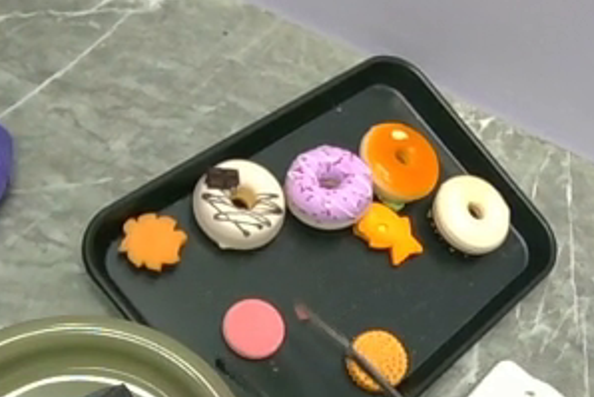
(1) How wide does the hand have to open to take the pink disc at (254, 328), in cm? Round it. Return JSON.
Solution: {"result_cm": 5}
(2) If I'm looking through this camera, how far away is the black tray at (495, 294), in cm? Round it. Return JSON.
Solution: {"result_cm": 67}
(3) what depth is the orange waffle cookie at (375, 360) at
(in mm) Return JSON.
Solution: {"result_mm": 589}
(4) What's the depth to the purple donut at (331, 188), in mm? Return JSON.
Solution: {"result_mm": 602}
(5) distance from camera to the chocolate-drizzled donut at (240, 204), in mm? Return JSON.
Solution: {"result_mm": 591}
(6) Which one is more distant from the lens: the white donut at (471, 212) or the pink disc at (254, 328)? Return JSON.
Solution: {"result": "white donut"}
